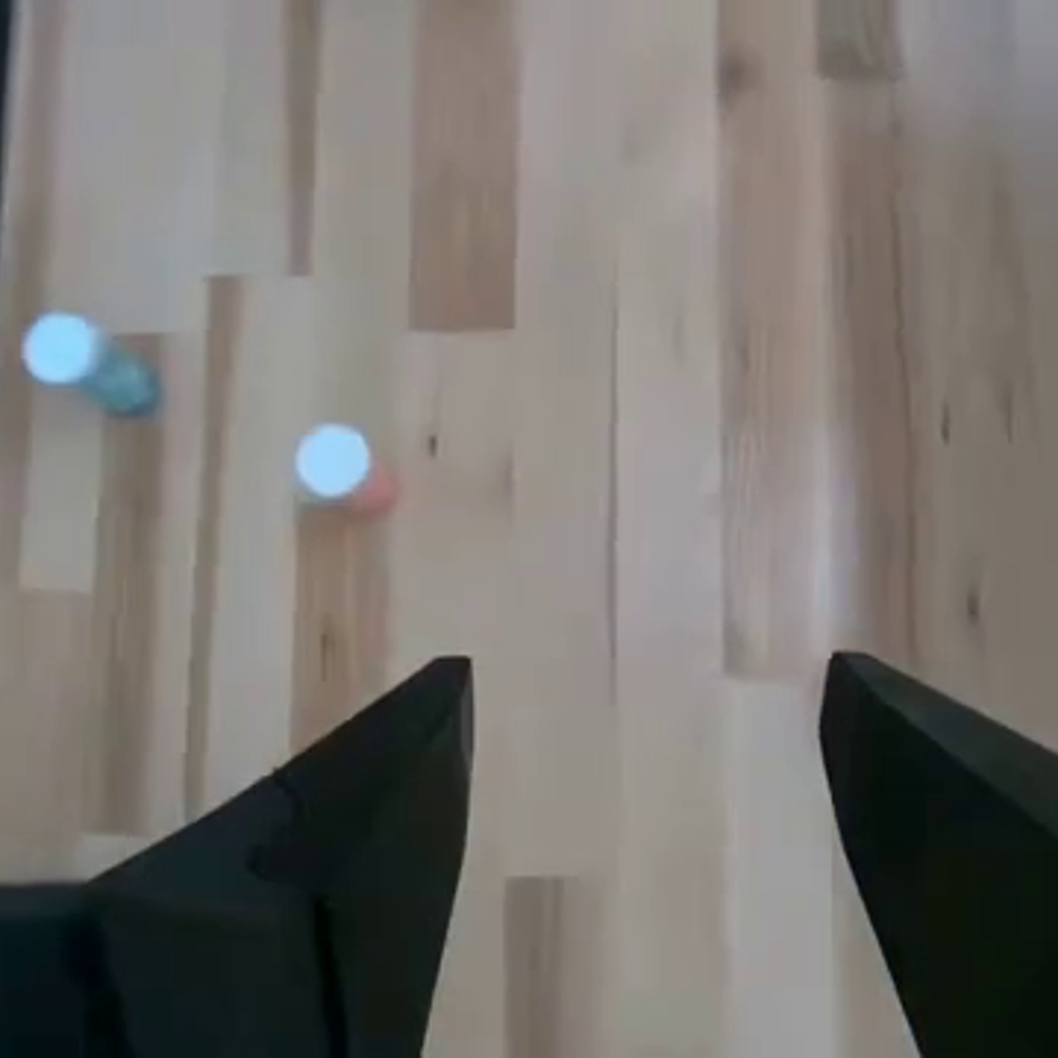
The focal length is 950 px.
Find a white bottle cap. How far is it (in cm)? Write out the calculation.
Location: (63, 351)
Endpoints: (24, 348), (104, 348)
Size in pixels = 104 − 24 = 80 px
Physical size ≈ 2.9 cm
Depth = focal length × physical size ÷ size in pixels = 950 × 2.9 ÷ 80 = 34.4 cm
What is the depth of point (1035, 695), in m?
0.384
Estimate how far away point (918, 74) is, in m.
0.418
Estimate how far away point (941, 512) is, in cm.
39.4
